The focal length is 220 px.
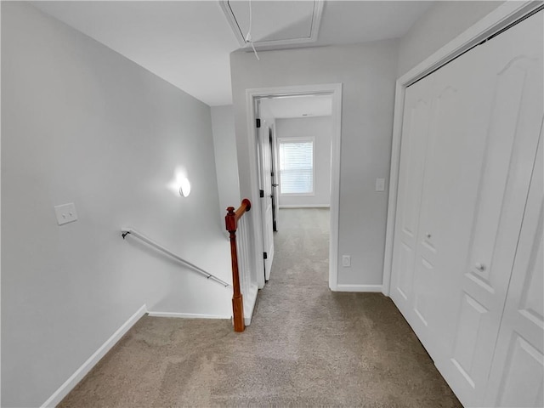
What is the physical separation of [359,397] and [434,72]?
2010 millimetres

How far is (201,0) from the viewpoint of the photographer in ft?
3.92

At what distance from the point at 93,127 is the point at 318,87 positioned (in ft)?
5.70

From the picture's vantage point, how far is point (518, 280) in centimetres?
85

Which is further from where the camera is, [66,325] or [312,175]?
[312,175]

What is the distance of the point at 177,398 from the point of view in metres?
1.28

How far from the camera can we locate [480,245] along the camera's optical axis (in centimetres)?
104

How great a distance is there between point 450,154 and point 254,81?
153 cm

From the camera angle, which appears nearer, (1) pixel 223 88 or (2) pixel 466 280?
(2) pixel 466 280

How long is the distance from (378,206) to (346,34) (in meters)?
1.40

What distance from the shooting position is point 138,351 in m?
1.61

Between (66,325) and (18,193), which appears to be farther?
(66,325)

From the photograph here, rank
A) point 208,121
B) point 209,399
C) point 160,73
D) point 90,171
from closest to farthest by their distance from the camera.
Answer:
point 209,399 → point 90,171 → point 160,73 → point 208,121

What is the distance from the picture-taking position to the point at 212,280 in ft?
11.5

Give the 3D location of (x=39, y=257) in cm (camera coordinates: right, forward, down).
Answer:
(-129, 120, 30)

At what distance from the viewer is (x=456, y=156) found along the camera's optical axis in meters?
1.19

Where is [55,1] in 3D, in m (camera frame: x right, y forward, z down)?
(-1.17, 1.17, -1.10)

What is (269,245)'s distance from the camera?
104 inches

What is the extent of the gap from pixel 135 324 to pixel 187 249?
45.8 inches

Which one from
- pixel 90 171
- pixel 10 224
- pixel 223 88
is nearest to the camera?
pixel 10 224

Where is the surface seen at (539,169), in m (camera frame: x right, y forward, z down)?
(0.96, 0.78, -0.12)

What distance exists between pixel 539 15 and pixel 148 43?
2.15 metres

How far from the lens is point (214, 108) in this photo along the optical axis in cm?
379
